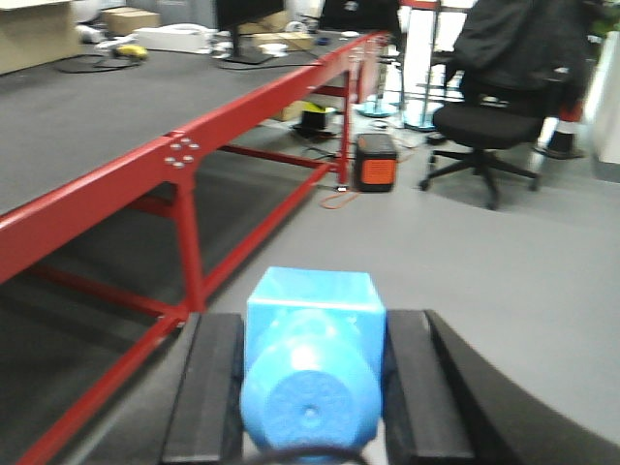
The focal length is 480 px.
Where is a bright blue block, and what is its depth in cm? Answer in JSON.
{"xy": [315, 328], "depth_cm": 9.3}
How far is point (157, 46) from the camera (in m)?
2.123
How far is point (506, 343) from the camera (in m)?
1.651
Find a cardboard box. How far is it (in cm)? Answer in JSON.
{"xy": [123, 21], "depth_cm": 230.6}
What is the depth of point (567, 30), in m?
2.350
